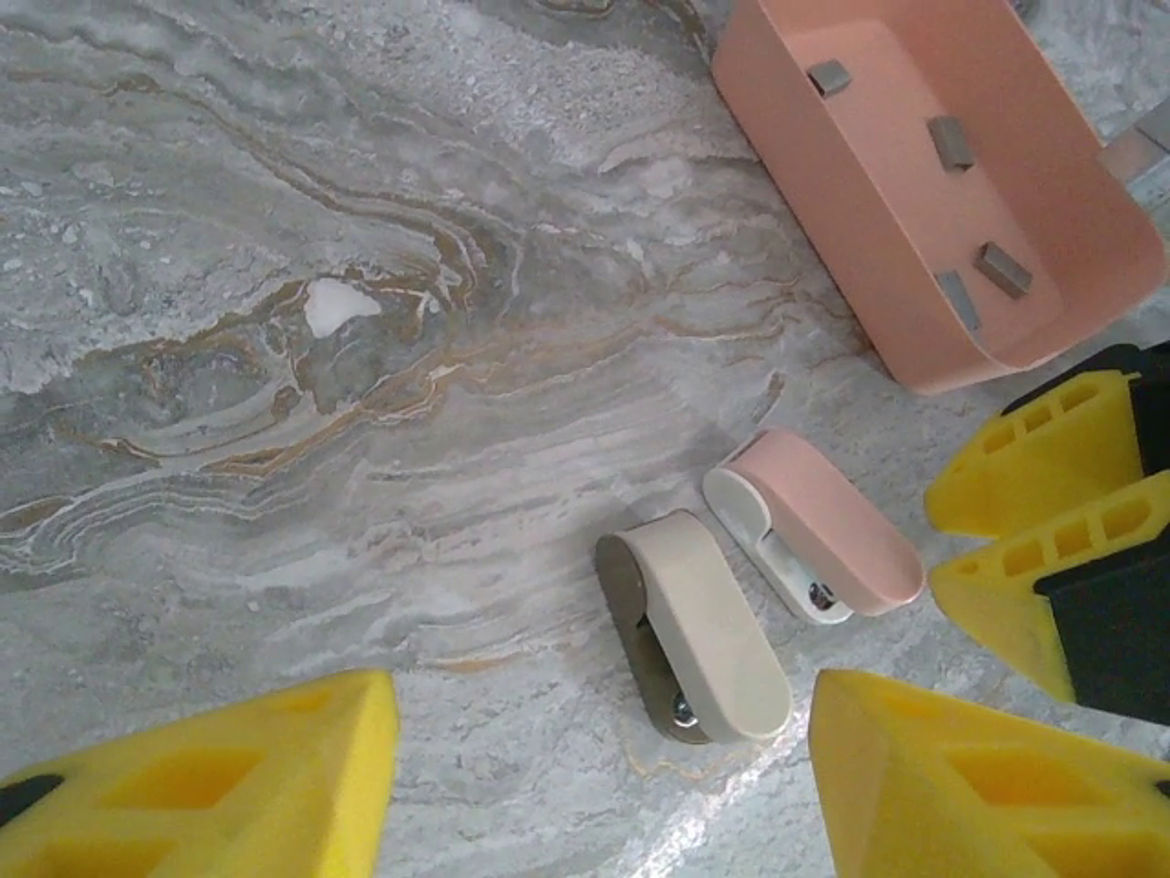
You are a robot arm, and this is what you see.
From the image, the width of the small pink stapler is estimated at 0.040 m.
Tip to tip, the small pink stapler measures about 0.061 m.
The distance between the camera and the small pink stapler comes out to 0.207 m.
